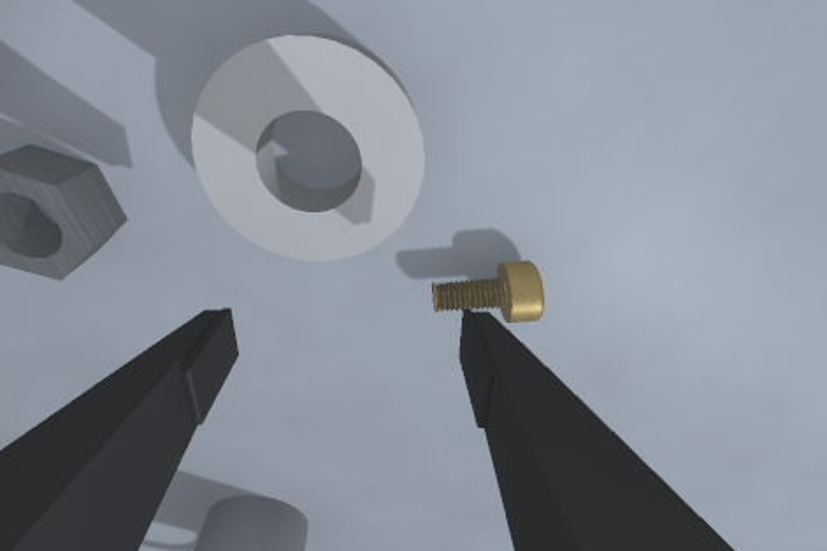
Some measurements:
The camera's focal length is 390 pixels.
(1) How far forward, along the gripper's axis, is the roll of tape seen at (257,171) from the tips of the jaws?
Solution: 2.9 centimetres
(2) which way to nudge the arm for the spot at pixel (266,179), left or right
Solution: left
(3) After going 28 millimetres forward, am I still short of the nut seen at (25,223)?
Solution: yes
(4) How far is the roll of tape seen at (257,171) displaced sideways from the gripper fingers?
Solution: 2.9 centimetres left
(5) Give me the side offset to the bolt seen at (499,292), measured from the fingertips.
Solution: 5.2 centimetres right
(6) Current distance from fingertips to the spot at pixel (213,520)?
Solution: 21.8 centimetres
